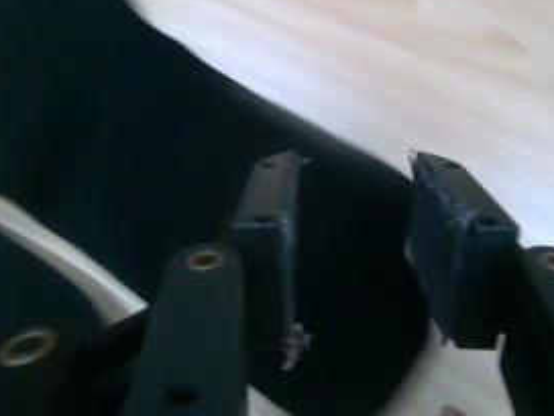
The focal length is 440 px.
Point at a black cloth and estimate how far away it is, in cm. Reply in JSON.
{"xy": [115, 135], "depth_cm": 16.2}
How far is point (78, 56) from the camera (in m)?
0.174
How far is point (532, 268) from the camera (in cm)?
6.8
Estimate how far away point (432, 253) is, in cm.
8.9
